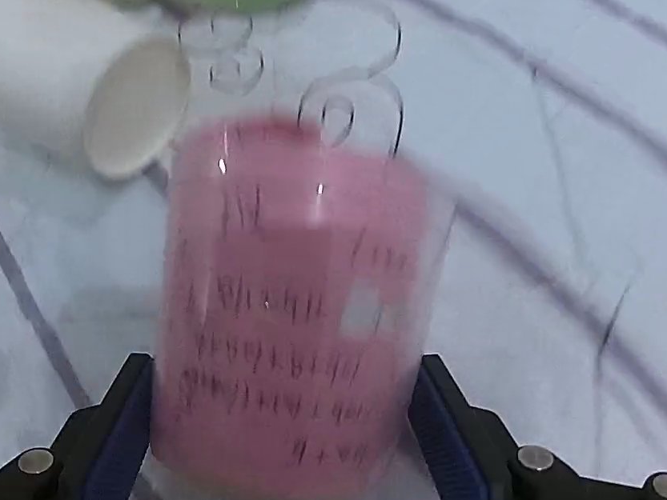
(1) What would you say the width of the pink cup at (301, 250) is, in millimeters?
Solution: Probably around 54 mm.
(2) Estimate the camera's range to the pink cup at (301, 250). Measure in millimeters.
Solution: Approximately 83 mm.
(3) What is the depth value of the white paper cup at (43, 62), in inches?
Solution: Maybe 5.3 in.
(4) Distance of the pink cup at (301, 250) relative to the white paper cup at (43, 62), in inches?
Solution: Around 4.3 in.
